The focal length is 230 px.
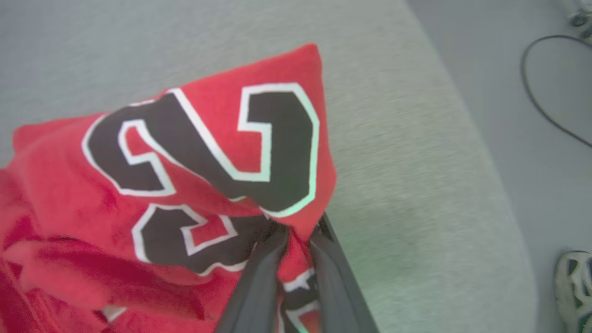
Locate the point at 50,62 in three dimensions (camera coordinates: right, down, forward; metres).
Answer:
(-0.213, -0.104, 0.185)

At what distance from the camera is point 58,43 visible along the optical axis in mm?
192

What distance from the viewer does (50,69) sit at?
7.15 inches

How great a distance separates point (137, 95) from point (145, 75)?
2.1cm

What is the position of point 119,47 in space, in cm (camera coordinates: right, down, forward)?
(-15.2, -11.7, 19.1)

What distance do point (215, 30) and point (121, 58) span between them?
3.24 inches

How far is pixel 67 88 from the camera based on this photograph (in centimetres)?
17.6

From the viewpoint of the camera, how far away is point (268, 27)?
206 mm

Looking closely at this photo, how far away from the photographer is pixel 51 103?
171mm

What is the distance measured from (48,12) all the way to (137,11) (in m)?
0.100

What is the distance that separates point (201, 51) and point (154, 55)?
4.0 cm

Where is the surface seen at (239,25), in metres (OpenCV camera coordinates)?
(-0.051, -0.144, 0.205)

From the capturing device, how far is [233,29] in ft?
0.665

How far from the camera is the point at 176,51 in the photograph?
19.2 cm

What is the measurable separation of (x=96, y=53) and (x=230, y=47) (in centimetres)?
11.6

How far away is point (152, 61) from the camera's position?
187mm

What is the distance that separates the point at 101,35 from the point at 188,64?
9.0cm

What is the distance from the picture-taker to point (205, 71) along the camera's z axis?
187mm
